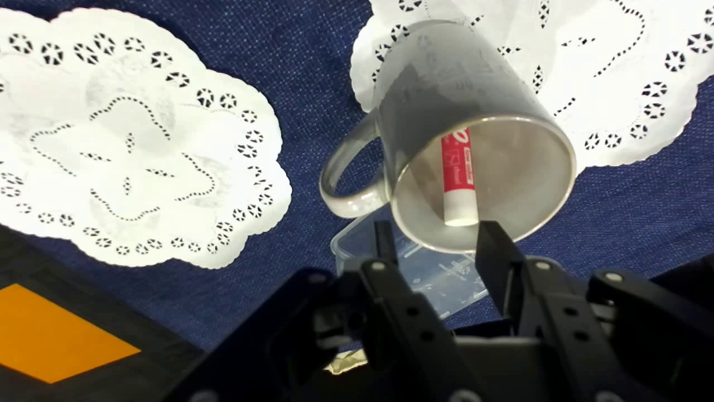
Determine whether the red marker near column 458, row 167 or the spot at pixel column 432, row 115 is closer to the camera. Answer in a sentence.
Depth-wise, of the red marker near column 458, row 167 and the spot at pixel column 432, row 115, the nearer is the spot at pixel column 432, row 115.
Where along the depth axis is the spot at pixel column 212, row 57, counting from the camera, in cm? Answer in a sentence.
Seen from the camera, the spot at pixel column 212, row 57 lies at a depth of 25.9 cm.
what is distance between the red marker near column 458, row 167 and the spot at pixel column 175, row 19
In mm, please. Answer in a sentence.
A string stretched from the red marker near column 458, row 167 to the spot at pixel column 175, row 19 would measure 186 mm.
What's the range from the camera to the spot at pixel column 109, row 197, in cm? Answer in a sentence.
The camera sees the spot at pixel column 109, row 197 at a depth of 33.3 cm.
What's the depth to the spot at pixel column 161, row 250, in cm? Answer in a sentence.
The camera sees the spot at pixel column 161, row 250 at a depth of 37.9 cm.
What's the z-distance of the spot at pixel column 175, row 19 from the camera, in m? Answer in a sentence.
The camera is separated from the spot at pixel column 175, row 19 by 0.242 m.
